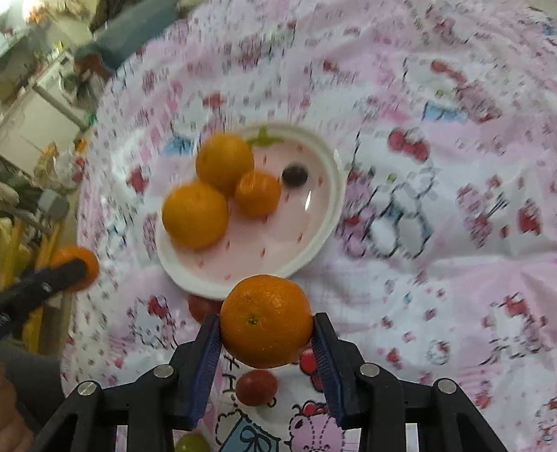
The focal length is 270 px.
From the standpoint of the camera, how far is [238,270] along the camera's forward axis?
23.6 cm

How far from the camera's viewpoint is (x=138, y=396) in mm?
55

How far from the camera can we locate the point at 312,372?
0.573 feet

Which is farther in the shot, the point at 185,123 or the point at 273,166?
the point at 185,123

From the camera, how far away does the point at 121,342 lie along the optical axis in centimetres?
23.0

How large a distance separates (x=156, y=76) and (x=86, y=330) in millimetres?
458

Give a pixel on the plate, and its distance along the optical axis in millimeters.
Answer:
[277, 247], 238 millimeters

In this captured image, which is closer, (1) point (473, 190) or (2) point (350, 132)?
(1) point (473, 190)

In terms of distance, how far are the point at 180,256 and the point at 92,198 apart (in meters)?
0.284

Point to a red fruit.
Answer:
[256,388]

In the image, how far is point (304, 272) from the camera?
21.6 centimetres

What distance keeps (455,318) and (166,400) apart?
0.626 ft

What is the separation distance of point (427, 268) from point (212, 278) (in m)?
0.184

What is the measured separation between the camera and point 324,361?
87 mm

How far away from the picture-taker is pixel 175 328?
227mm

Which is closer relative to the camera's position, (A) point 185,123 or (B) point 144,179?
(B) point 144,179

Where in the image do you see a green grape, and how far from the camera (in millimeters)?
(191,449), 147 millimeters

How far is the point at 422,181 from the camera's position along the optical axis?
0.677 feet

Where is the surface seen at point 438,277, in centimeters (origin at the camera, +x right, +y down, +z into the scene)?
(12.7, 3.7, 18.2)

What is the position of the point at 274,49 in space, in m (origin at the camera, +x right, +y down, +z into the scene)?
(-0.003, -0.300, 0.380)
